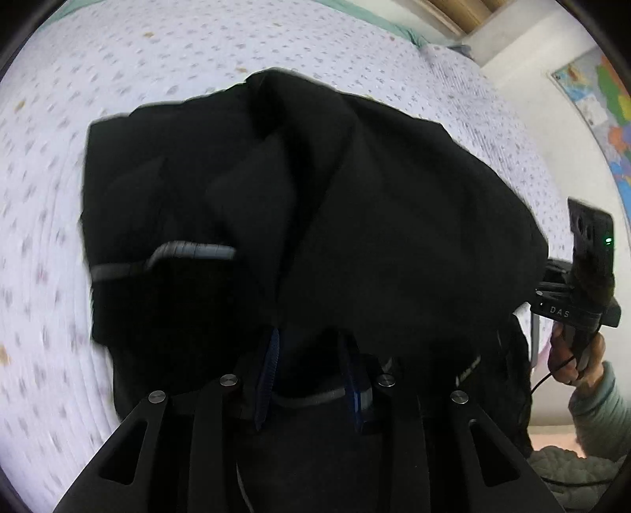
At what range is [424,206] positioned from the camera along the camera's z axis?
0.156m

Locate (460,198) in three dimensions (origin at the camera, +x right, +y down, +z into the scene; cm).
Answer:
(11.8, -5.4, 16.0)

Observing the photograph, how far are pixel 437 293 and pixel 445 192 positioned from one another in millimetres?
78

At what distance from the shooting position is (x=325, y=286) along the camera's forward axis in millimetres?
137

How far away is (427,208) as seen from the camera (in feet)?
0.511

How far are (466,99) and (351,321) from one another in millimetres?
899

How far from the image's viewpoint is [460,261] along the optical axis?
15.0 cm

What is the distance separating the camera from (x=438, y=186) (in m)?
0.161

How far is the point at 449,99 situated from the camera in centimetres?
52.5

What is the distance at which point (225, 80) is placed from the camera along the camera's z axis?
245 millimetres

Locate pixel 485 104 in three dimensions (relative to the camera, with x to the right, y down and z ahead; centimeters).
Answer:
(63.4, -59.0, 55.6)

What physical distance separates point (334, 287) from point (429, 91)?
683mm

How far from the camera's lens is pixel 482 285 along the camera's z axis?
14.9 cm

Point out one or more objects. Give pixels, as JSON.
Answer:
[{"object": "large black garment", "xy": [335, 205]}, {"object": "white dotted bedspread", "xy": [118, 79]}, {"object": "map", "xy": [599, 102]}]
